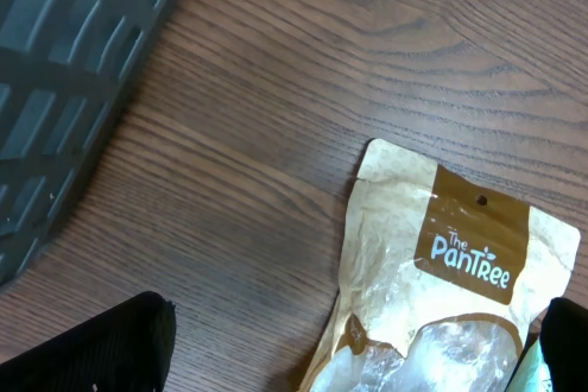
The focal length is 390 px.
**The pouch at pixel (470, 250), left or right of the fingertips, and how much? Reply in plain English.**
Centering the tool tip on the pouch at pixel (470, 250) calls for a sideways translation of 6.8 cm right.

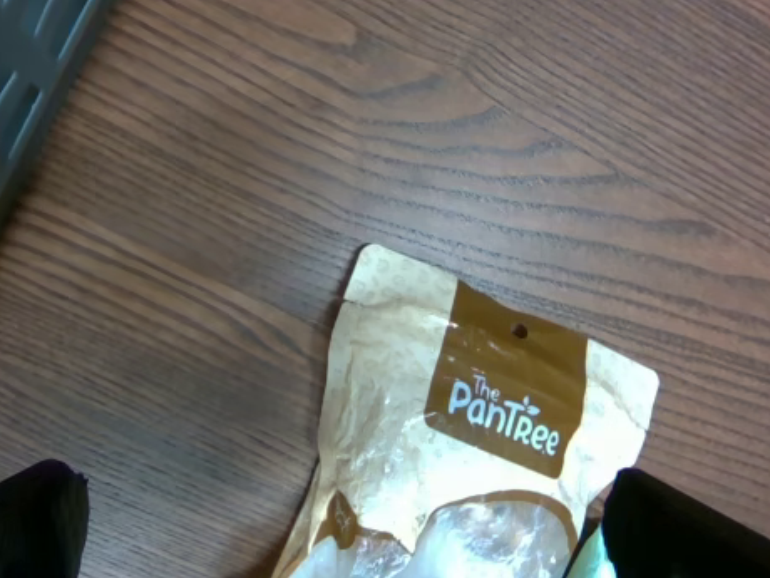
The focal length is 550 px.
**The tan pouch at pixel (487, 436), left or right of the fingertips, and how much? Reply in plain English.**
Centering the tool tip on the tan pouch at pixel (487, 436) calls for a sideways translation of 6.0 cm right.

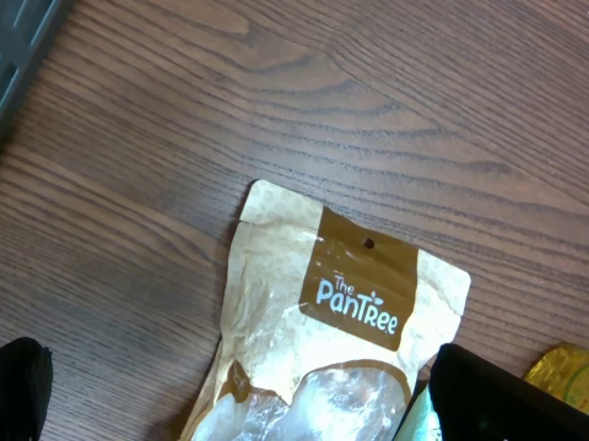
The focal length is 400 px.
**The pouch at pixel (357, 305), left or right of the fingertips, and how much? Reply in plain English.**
Centering the tool tip on the pouch at pixel (357, 305) calls for a sideways translation of 6.7 cm right.

